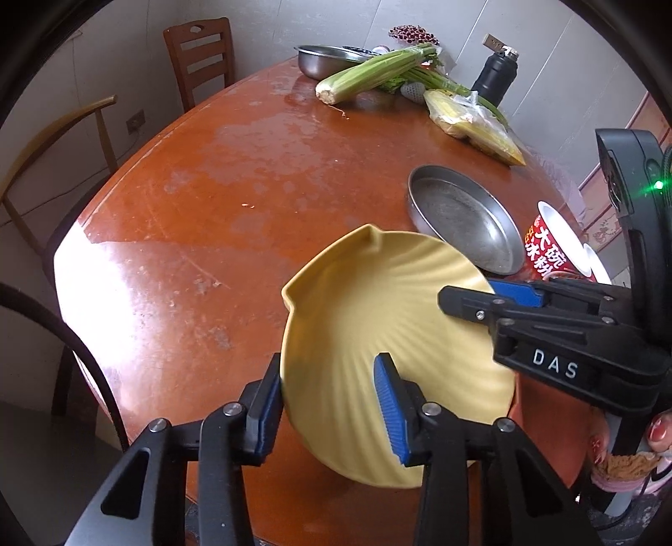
Looking at this photo, what's the depth of the spot at [351, 145]?

255 mm

What depth would a depth sensor at the camera report for the spot at [269, 349]?

134 mm

Check whether the spot at [354, 440] lies at a greater depth than the spot at [210, 332].

No

The spot at [195, 337] and the spot at [245, 203]: which is further from the camera?

The spot at [245, 203]

Give me the range from the camera to the spot at [216, 151].

205 mm

